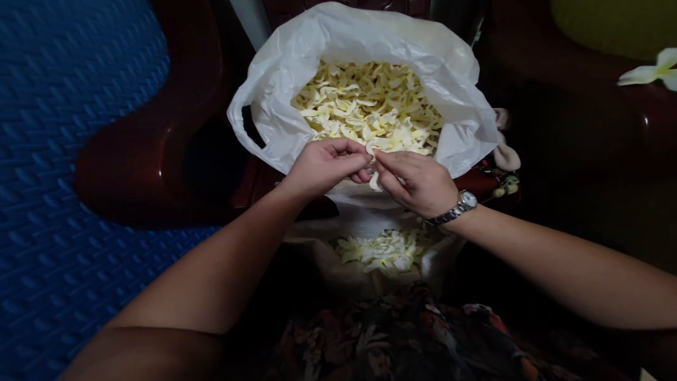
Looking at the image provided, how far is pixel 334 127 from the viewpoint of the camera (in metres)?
0.452

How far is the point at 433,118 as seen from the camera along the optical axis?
467 mm

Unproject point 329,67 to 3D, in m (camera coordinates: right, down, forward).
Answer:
(-0.020, -0.343, 0.399)

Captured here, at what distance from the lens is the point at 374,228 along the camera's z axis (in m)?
0.469

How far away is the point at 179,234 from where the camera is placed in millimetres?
446

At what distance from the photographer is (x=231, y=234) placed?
0.229 metres

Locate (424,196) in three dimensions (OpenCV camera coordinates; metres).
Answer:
(0.093, 0.008, 0.209)

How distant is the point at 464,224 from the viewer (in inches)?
8.68

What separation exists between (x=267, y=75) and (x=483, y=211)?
45.6 centimetres

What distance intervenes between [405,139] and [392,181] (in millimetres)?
253

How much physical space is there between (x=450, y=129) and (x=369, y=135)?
6.89 inches

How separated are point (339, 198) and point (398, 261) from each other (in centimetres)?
25.6

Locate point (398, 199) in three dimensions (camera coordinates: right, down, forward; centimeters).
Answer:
(7.2, 1.4, 23.4)

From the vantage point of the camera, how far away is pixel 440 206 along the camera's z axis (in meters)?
0.214

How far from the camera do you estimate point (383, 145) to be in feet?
1.419

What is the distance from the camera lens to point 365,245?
0.530 metres

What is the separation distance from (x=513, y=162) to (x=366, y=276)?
1.510 feet

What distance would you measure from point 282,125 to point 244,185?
21.5 cm
